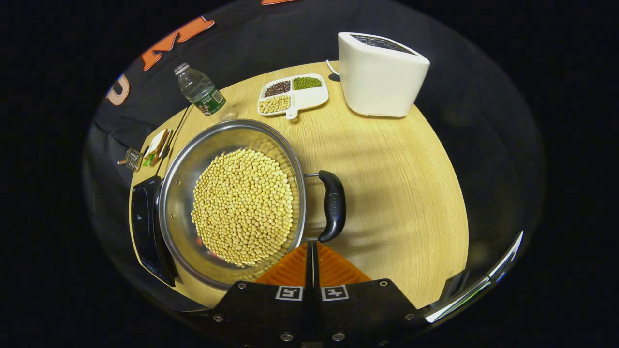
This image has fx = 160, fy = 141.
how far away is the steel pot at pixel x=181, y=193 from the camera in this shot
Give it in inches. 8.7 inches
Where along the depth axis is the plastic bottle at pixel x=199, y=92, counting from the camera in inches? 7.4 inches
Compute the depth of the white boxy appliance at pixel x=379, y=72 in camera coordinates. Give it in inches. 5.6 inches
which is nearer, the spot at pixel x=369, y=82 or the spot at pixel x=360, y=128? the spot at pixel x=369, y=82
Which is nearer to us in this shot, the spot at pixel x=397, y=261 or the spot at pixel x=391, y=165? the spot at pixel x=397, y=261
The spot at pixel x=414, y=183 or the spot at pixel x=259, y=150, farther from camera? the spot at pixel x=259, y=150
